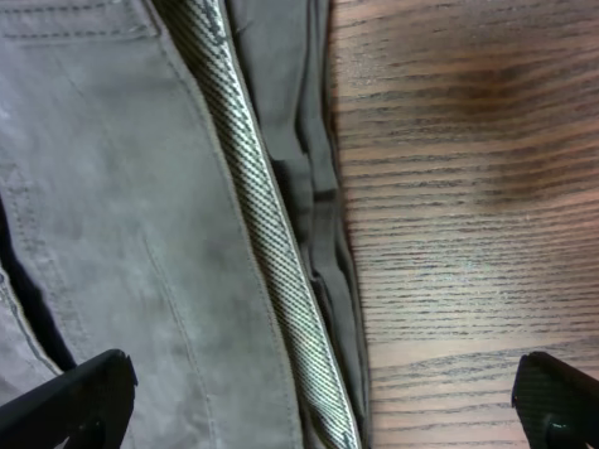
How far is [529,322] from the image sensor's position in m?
0.135

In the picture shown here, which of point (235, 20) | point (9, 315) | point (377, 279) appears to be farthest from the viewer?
point (9, 315)

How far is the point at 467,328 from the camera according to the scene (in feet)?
0.469

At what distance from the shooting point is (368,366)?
162 mm

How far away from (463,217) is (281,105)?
0.217ft

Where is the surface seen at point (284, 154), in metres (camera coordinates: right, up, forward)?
(-0.004, 0.022, 0.128)

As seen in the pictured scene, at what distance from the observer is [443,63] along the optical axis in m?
0.110

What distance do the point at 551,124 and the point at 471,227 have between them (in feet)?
0.123

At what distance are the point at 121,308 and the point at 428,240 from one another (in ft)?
0.380

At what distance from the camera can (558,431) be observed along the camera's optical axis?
7.8 cm

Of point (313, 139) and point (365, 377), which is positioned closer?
point (313, 139)

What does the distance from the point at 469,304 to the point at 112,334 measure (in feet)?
0.444

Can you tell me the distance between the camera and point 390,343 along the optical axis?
15.5cm

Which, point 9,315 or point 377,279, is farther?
point 9,315

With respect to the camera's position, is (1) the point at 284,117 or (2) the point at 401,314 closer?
(1) the point at 284,117

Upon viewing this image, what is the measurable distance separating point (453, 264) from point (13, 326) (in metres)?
0.181

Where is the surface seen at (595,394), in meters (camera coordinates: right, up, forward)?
(0.051, -0.029, 0.067)

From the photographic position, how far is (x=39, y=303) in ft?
0.561

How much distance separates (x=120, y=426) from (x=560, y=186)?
13.0 cm

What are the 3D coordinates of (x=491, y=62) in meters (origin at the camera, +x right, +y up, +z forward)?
(0.052, 0.044, 0.106)

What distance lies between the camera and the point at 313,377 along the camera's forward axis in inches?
5.92

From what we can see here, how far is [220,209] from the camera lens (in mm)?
135

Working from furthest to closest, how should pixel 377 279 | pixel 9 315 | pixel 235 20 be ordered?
pixel 9 315 → pixel 377 279 → pixel 235 20
